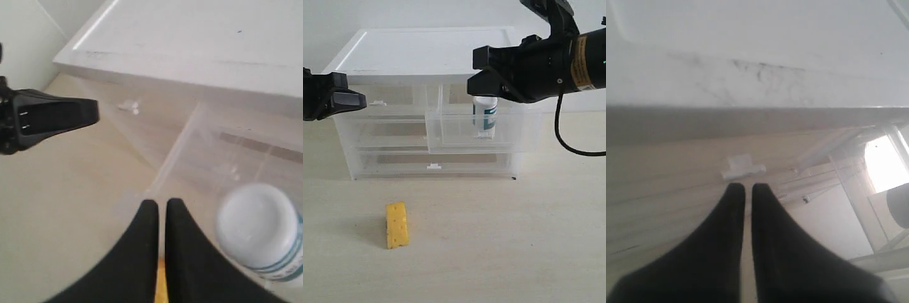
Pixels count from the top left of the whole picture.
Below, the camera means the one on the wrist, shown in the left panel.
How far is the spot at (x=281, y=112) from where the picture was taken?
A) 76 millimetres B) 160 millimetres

B

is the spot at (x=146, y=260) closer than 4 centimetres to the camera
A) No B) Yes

A

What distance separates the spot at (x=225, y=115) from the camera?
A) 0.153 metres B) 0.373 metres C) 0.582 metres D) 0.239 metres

D

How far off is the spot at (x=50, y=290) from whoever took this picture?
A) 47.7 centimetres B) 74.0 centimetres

A

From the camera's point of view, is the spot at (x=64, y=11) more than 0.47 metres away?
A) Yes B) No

A

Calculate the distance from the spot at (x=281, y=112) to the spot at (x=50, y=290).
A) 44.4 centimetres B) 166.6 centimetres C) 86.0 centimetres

A

